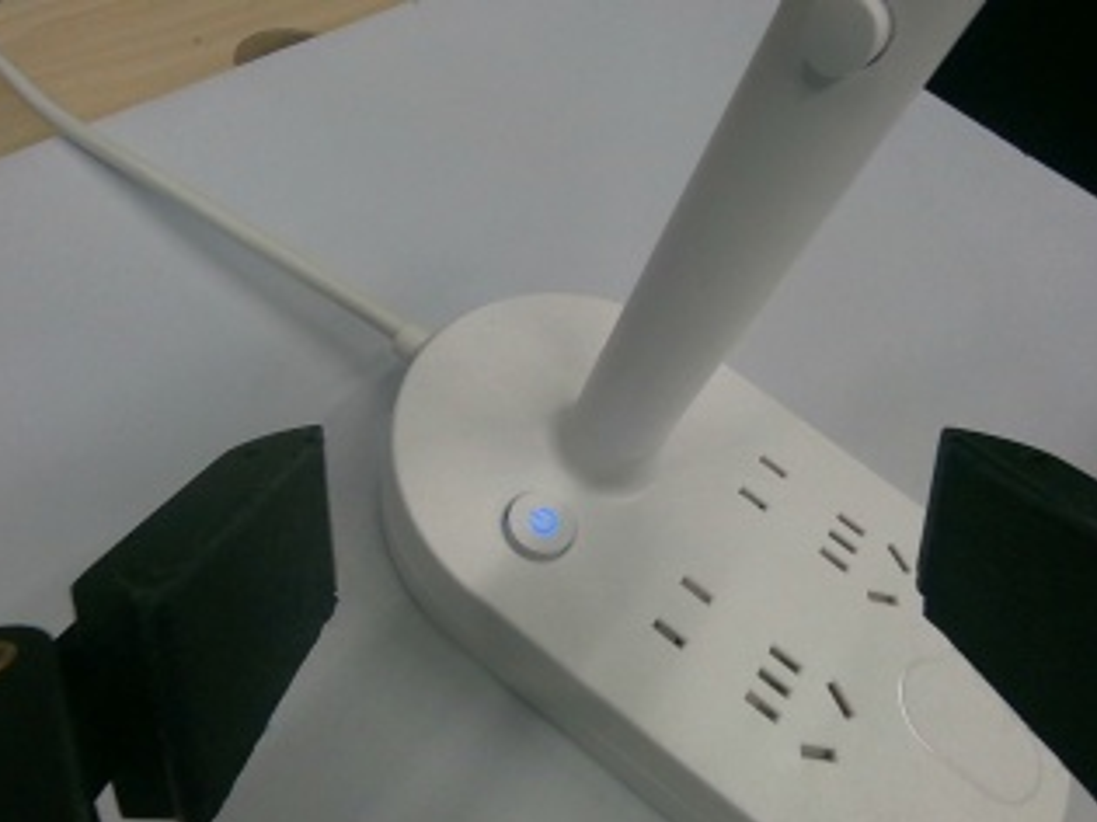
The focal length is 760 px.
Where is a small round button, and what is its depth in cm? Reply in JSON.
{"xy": [538, 524], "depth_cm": 16.5}
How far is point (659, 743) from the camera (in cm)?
14.9
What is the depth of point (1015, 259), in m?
0.334
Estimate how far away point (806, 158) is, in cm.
10.4
